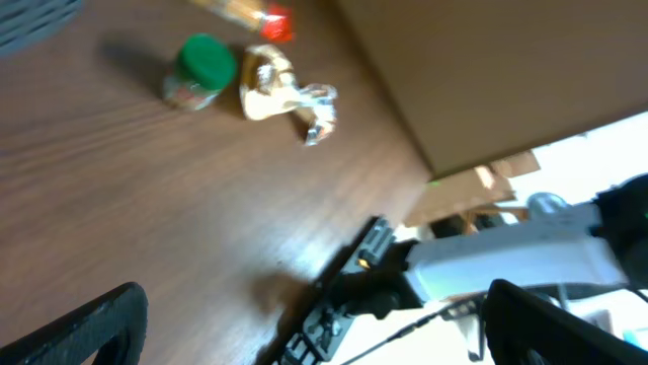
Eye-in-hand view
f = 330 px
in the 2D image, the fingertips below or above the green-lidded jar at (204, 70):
below
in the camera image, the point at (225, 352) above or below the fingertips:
below
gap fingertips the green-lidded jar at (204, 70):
0.370 m
